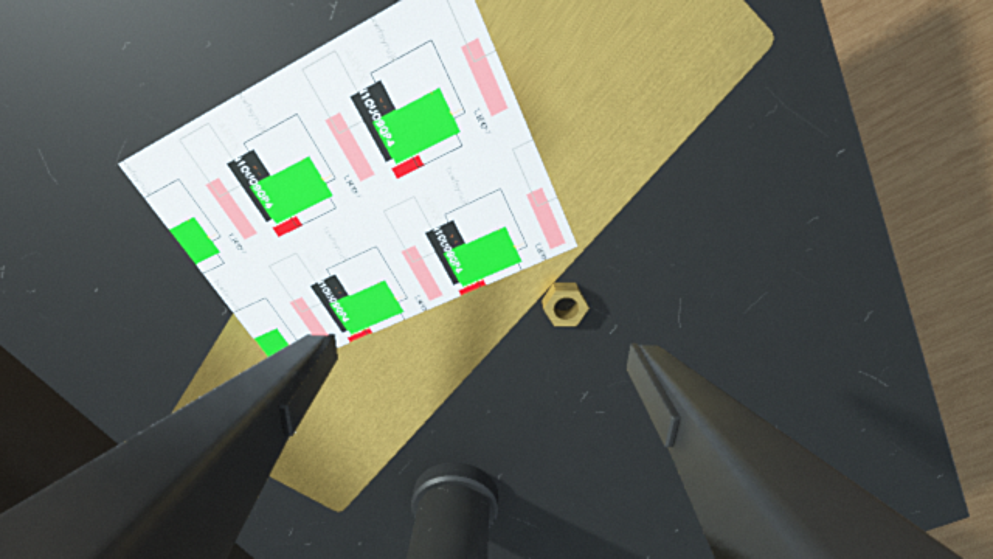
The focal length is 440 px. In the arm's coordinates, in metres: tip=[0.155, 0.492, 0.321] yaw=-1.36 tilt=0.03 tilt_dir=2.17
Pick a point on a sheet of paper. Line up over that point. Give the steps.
Sheet of paper: pixel (360, 180)
Going straight down, the gripper lands at: (499, 180)
Offset right in the image ≈ -0.107 m
Offset up in the image ≈ -0.005 m
Image right, in the arm's axes = (cos(yaw), sin(yaw)) = (cos(-1.36), sin(-1.36)) = (0.209, -0.978)
Image up, in the arm's axes = (-sin(yaw), cos(yaw)) = (0.978, 0.209)
Move = offset right × image right + offset up × image up = -0.107 × (0.209, -0.978) + (-0.005) × (0.978, 0.209) = (-0.027, 0.104) m
Target = tip + move = (0.155, 0.492) + (-0.027, 0.104) = (0.128, 0.596) m
Length of the move = √((-0.027)² + 0.104²) = 0.107 m
Lined up before the move (within 0.02 m)? 0.107 ≥ 0.02, so no
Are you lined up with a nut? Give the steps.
Nut: pixel (568, 314)
Going straight down, the gripper lands at: (499, 180)
Offset right in the image ≈ 0.064 m
Offset up in the image ≈ -0.109 m
Image right, in the arm's axes = (cos(yaw), sin(yaw)) = (cos(-1.36), sin(-1.36)) = (0.209, -0.978)
Image up, in the arm's axes = (-sin(yaw), cos(yaw)) = (0.978, 0.209)
Move = offset right × image right + offset up × image up = 0.064 × (0.209, -0.978) + (-0.109) × (0.978, 0.209) = (-0.093, -0.085) m
Target = tip + move = (0.155, 0.492) + (-0.093, -0.085) = (0.062, 0.407) m
Length of the move = √((-0.093)² + (-0.085)²) = 0.126 m
Lined up (within 0.02 m)? 0.126 ≥ 0.02, so no
